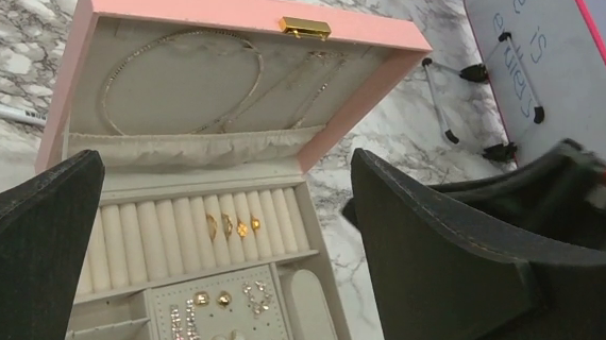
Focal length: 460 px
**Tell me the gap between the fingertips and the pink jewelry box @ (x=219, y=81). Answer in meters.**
Roughly 0.148 meters

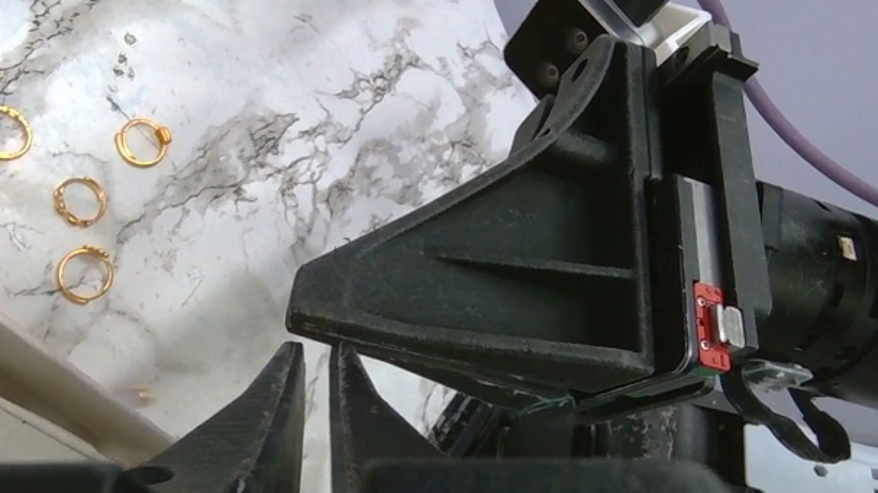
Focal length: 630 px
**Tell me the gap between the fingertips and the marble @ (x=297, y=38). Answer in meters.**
Roughly 0.274 meters

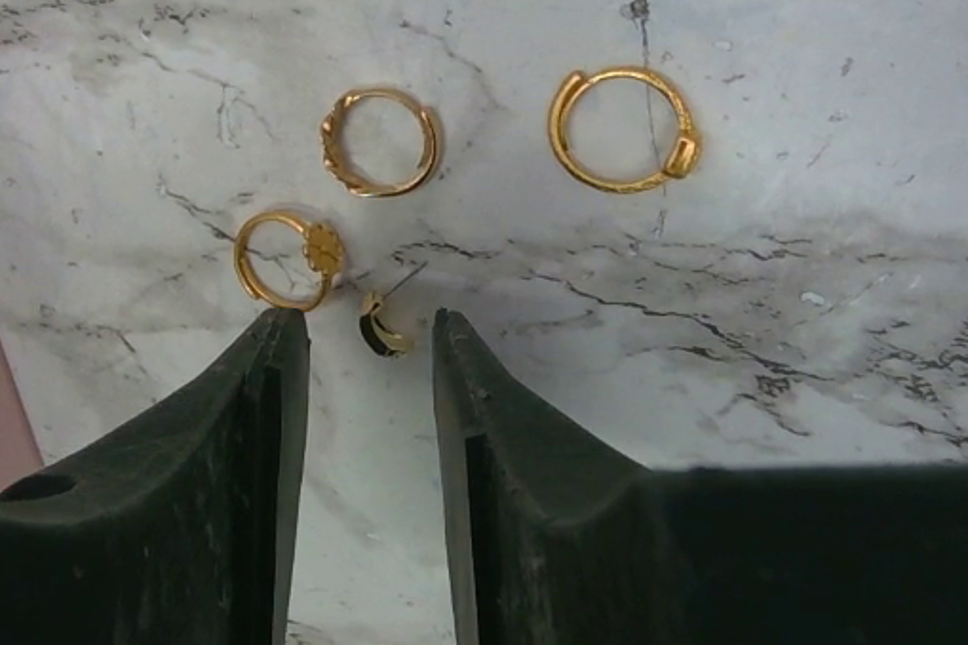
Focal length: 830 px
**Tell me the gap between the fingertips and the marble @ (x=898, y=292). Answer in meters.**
Roughly 0.090 meters

